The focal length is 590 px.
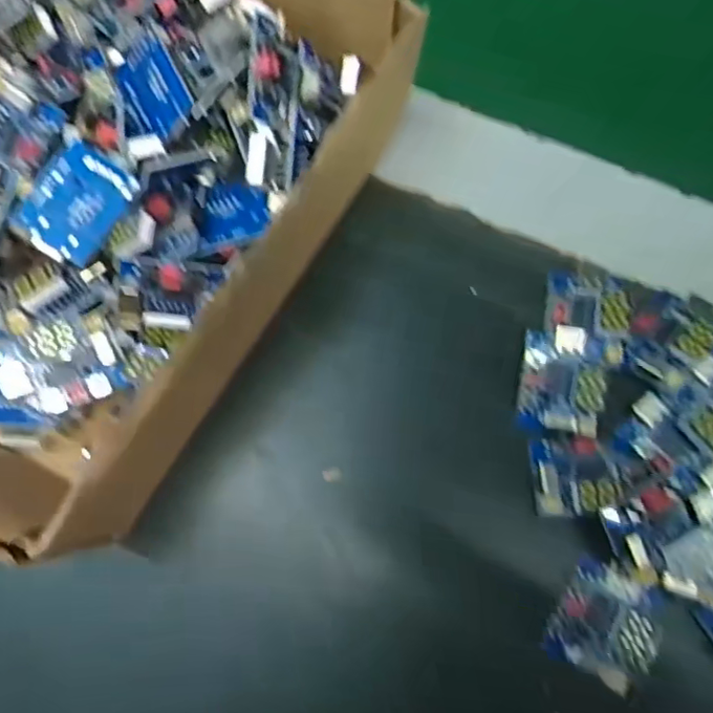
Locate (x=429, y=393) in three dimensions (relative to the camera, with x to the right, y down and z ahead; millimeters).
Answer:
(24, 12, 196)

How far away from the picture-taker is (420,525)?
7.58 inches

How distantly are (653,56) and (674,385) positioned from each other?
314mm

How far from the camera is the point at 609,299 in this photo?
165mm

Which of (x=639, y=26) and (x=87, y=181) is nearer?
(x=87, y=181)

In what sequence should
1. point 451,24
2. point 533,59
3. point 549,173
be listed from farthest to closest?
1. point 451,24
2. point 533,59
3. point 549,173

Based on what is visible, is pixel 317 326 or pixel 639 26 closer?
pixel 317 326

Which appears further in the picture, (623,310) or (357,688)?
(357,688)

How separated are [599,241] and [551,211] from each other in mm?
78

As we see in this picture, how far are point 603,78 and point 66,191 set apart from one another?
38.0cm

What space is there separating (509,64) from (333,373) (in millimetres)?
398

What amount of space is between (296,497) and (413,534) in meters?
0.045

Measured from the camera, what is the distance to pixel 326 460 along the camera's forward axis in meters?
0.209

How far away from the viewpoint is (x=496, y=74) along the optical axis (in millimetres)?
499

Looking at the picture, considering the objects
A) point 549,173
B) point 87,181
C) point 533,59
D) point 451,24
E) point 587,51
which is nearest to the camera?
point 87,181

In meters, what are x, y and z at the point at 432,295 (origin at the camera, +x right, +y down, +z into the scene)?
(0.026, -0.021, 0.198)

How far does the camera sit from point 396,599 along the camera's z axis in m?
0.196

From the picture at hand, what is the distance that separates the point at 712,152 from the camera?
0.945 ft

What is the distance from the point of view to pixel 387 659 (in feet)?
0.645

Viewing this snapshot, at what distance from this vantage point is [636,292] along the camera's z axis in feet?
0.593

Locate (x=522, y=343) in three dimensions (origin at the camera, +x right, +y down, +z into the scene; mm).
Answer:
(48, -4, 172)

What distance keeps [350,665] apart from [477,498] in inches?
3.06

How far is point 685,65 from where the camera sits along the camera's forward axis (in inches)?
13.95
